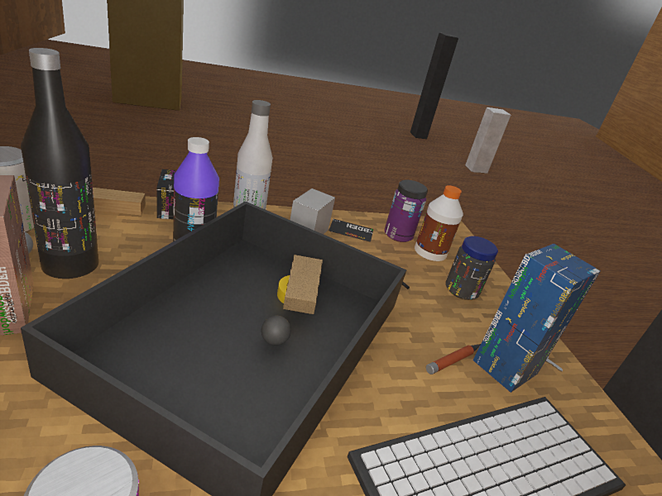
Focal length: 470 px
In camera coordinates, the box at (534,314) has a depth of 59.7 centimeters.
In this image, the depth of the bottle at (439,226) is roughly 87.0 centimeters.
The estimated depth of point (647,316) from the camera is 226.2 centimeters.
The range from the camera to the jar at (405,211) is 90.2 centimeters.
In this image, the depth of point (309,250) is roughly 78.1 centimeters.
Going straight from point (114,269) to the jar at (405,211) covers 51.9 centimeters.
